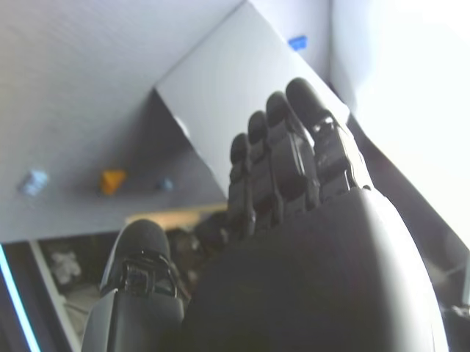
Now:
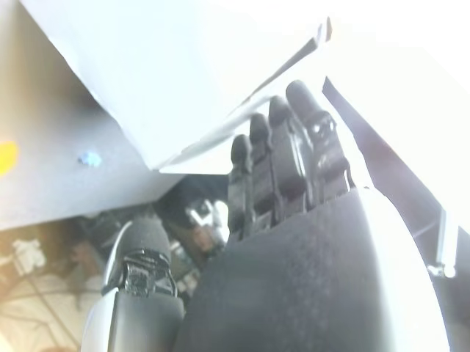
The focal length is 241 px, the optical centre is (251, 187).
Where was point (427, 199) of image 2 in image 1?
[454, 242]
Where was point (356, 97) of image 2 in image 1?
[384, 146]
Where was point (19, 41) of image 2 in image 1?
[147, 110]
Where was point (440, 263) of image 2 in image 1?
[464, 304]
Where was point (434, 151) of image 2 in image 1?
[455, 197]
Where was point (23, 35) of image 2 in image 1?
[150, 107]
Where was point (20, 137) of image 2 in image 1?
[128, 167]
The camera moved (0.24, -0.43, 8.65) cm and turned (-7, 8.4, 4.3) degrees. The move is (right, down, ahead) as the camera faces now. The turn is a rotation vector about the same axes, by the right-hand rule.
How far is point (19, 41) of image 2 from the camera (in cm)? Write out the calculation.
In image 1: (147, 110)
Lens distortion: too large to triangulate
Depth ≈ 18.9 cm
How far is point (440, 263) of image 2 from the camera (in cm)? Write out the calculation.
In image 1: (464, 304)
Lens distortion: too large to triangulate
Depth ≈ 42.5 cm
